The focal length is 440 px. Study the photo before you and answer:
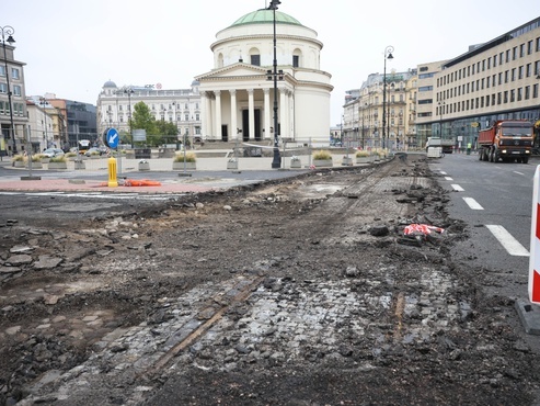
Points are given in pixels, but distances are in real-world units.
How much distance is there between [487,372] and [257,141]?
54.0m

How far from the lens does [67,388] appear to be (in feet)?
8.73

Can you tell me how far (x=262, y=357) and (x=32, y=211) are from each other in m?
8.79

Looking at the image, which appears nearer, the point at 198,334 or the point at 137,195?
the point at 198,334

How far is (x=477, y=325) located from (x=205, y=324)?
2153mm

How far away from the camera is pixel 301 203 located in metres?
11.0

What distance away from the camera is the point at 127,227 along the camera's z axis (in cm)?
775

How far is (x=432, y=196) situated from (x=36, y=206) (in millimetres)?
10023

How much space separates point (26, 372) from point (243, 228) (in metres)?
5.04

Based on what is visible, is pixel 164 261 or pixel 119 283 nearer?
pixel 119 283

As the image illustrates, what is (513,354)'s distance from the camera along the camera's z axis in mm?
2970

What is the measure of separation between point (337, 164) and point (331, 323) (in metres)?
30.2

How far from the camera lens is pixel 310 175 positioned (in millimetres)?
21528

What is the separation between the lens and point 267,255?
19.0 ft

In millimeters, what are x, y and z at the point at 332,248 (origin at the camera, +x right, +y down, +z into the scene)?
(867, 630, 6085)

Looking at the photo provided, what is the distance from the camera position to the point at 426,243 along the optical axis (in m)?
6.27

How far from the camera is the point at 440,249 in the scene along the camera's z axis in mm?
5919

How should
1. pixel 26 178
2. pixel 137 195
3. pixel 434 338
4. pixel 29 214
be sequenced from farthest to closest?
pixel 26 178, pixel 137 195, pixel 29 214, pixel 434 338

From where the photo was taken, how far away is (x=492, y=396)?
2491 mm

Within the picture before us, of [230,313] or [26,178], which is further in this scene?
[26,178]

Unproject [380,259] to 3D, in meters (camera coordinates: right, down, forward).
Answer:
(1.38, 0.70, 5.44)

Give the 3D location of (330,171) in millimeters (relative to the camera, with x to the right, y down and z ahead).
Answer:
(3291, -1707, 23952)

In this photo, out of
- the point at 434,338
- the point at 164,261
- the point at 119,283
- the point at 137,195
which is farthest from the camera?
the point at 137,195
